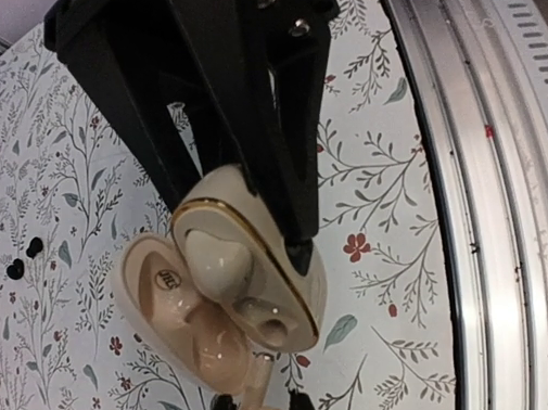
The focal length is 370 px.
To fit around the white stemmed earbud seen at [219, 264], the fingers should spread 1.5 centimeters.
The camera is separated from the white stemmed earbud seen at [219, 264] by 8.0 centimeters.
